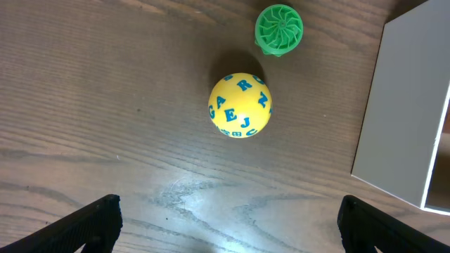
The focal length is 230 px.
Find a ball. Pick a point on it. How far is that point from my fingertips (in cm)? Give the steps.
Where the fingertips would meet: pixel (224, 207), depth ≈ 9.5 cm
Ball: pixel (240, 105), depth ≈ 20.8 cm
Ahead = object depth - fingertip depth = 20.8 - 9.5 = 11.3 cm
Right of the fingertips ≈ 1.3 cm
Down from the fingertips ≈ -5.3 cm
Distance = √(ahead² + right² + down²) = √(11.3² + 1.3² + (-5.3)²) = 12.5 cm
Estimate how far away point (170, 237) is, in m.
0.28
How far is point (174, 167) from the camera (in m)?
0.27
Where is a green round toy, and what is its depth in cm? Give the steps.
Location: (278, 27)
Opposite edges: (255, 30), (302, 30)
Size in the image = 302 - 255 = 47 px
Real size ≈ 5.0 cm
Depth = focal length × real size / size in the image = 230 × 5.0 / 47 = 24.5 cm
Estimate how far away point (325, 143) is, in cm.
27.6
